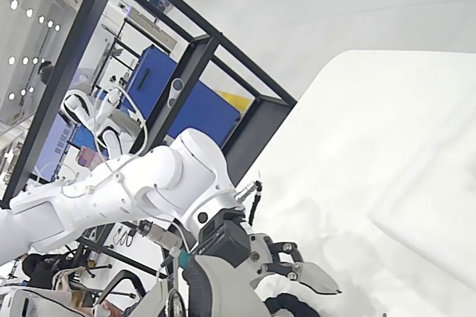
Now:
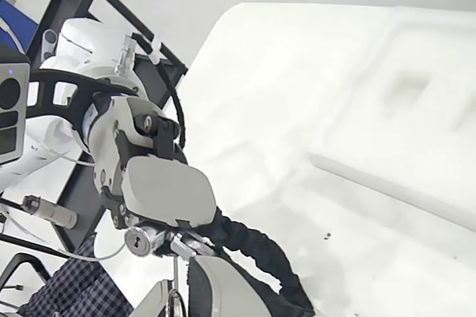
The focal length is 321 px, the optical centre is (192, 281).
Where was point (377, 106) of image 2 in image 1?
[461, 175]
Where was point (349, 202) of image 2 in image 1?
[414, 282]
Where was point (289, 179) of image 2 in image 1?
[355, 244]
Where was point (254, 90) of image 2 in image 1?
[341, 143]
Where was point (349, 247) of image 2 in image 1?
out of view
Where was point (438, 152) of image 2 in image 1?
out of view
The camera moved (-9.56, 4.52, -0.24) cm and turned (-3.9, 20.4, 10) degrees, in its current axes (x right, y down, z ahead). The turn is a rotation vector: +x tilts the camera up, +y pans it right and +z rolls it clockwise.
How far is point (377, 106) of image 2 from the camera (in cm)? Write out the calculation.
Same point in image 1: (461, 175)
Lens distortion: too large to triangulate
Depth: about 36.6 cm
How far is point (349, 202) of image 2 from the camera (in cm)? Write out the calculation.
Same point in image 1: (414, 282)
Lens distortion: too large to triangulate
Depth: about 39.6 cm
